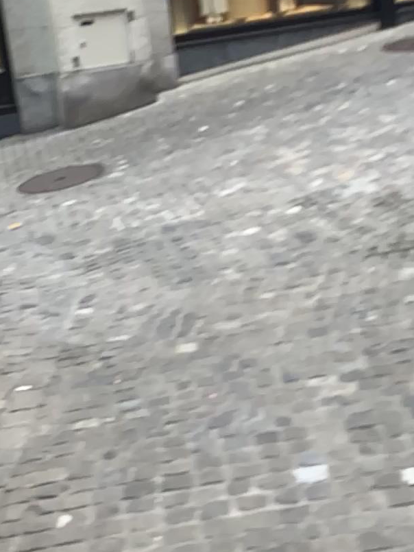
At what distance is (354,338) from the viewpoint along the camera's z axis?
13.6 feet

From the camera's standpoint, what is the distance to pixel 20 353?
4.74 meters

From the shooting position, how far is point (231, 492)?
3.21 meters

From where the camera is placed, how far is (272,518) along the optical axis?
3019mm

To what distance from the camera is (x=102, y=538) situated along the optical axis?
10.2 feet

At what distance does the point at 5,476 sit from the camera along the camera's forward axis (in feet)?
11.9

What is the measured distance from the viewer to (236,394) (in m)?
3.88
